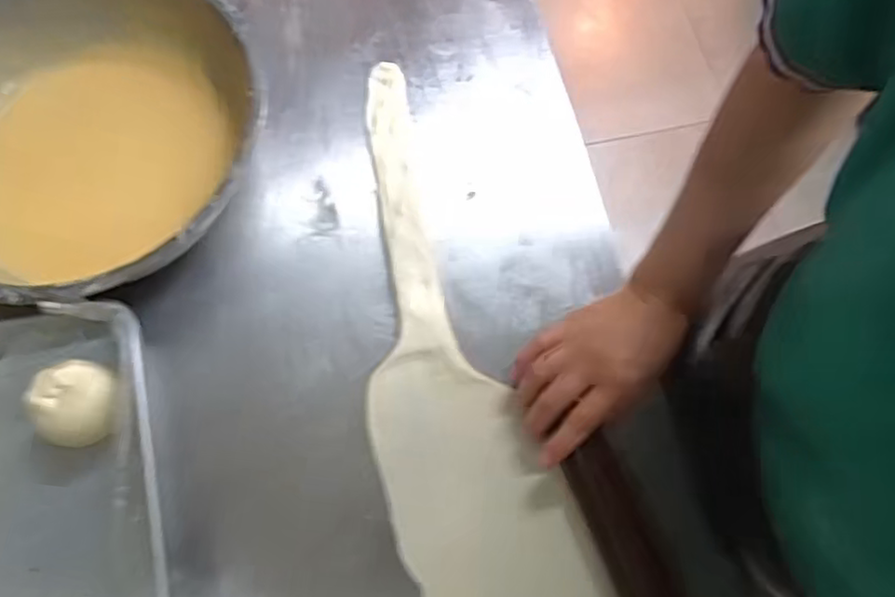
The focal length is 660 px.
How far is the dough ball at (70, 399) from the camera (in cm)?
52.1
